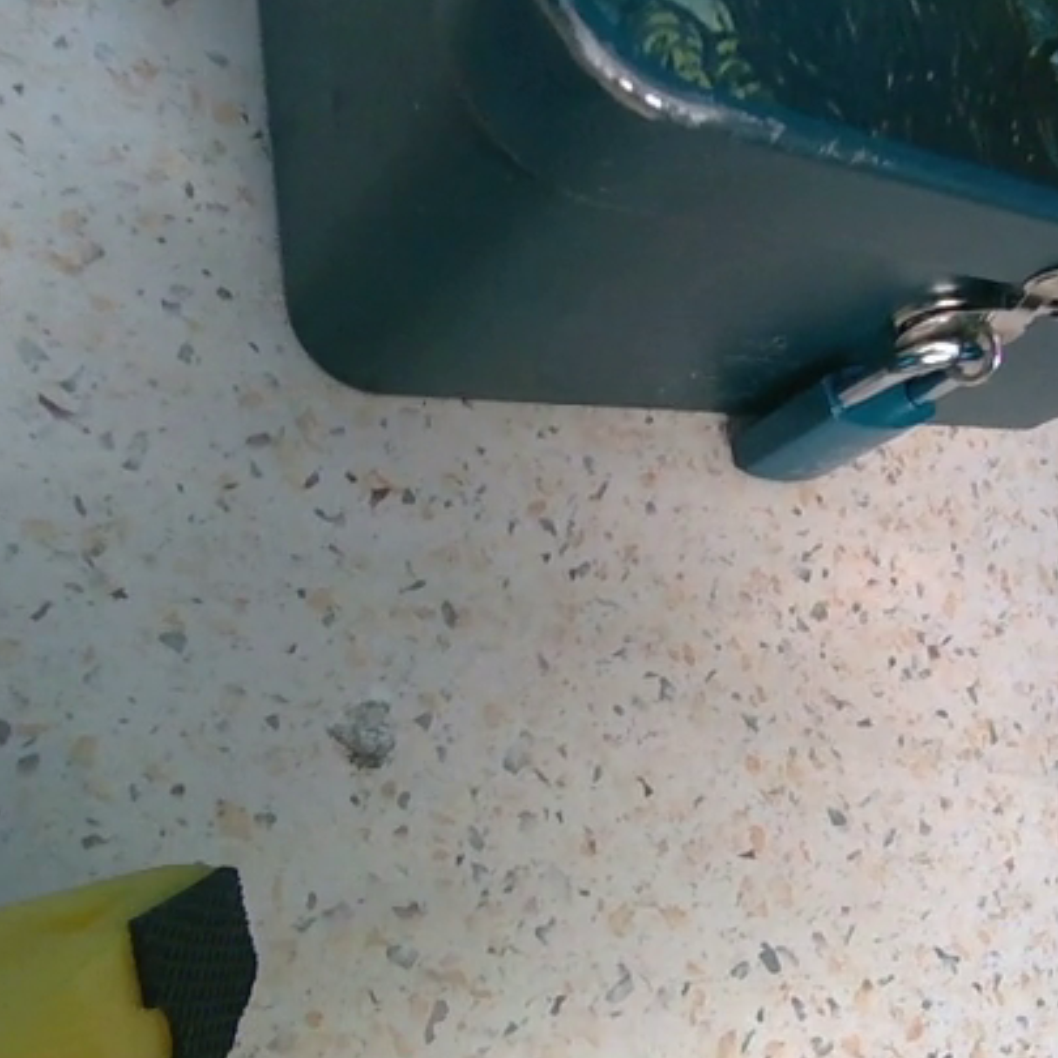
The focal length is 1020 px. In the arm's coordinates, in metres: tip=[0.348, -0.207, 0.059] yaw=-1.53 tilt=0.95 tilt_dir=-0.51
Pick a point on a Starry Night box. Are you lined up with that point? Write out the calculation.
Starry Night box: pixel (638, 165)
Where the gripper would land if lowered straight down: (454, 904)
Gap right in the image ≈ -0.016 m (as if seen from straight overhead; perspective puts the point's pixel right of the landing spot)
Gap up in the image ≈ 0.064 m
Image right, in the arm's axes = (cos(yaw), sin(yaw)) = (cos(-1.53), sin(-1.53)) = (0.041, -0.999)
Image up, in the arm's axes = (-sin(yaw), cos(yaw)) = (0.999, 0.041)
Move = gap right · image right + gap up · image up = -0.016 · (0.041, -0.999) + 0.064 · (0.999, 0.041) = (0.063, 0.019) m
Goal = tip + move = (0.348, -0.207) + (0.063, 0.019) = (0.411, -0.188) m
Length of the move = √(0.063² + 0.019²) = 0.066 m
Lined up (within 0.02 m)? 0.066 ≥ 0.02, so no
